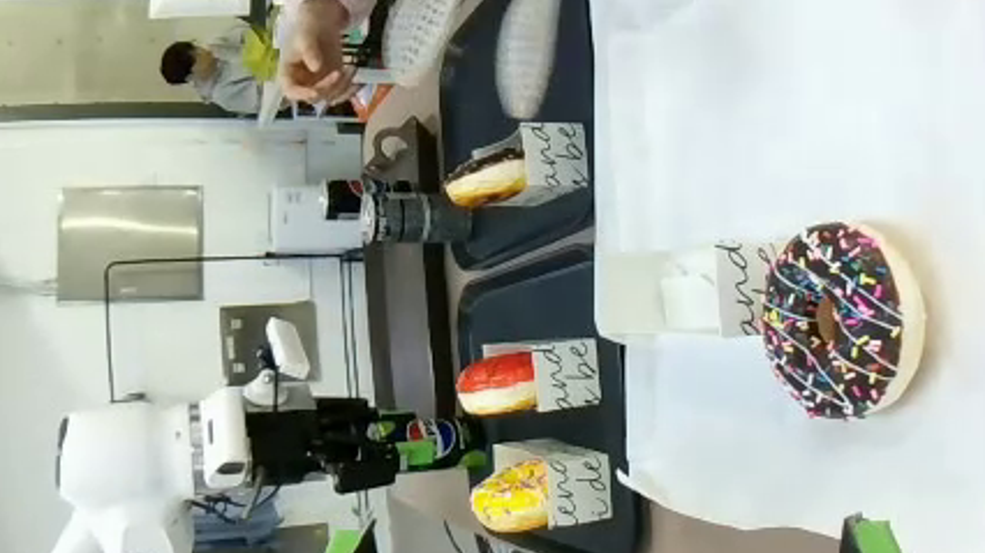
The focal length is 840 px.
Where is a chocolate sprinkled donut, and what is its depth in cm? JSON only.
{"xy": [840, 318], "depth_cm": 37.8}
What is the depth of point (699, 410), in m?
0.506
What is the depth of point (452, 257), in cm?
86.0
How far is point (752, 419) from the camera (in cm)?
46.6
